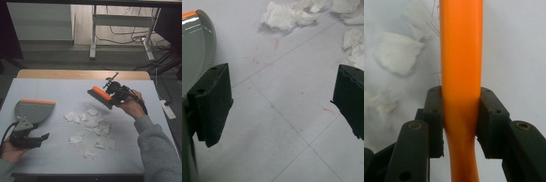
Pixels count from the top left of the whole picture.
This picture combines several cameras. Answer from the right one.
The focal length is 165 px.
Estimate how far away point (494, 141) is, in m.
0.077
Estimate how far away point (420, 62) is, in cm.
18.9
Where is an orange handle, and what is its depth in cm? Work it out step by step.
Pixel: (460, 48)
Edge pixels: (441, 91), (480, 91)
Size in the image = 480 - 441 = 39 px
Physical size: about 2.1 cm
Depth = focal length * physical size / size in the image = 165 * 2.1 / 39 = 8.9 cm
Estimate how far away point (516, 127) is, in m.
0.071
